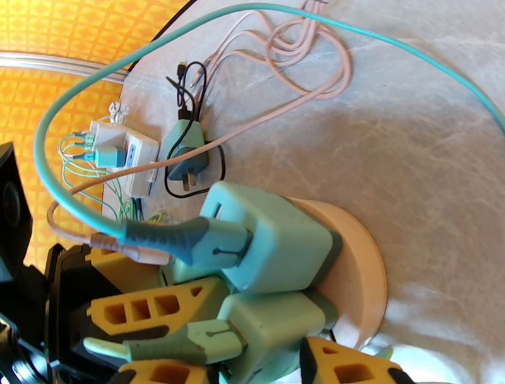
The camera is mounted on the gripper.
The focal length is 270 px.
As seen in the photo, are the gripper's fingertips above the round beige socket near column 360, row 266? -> No.
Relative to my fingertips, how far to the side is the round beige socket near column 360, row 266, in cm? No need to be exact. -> I'd say 4 cm to the right.
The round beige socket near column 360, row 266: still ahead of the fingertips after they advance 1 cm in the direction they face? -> yes
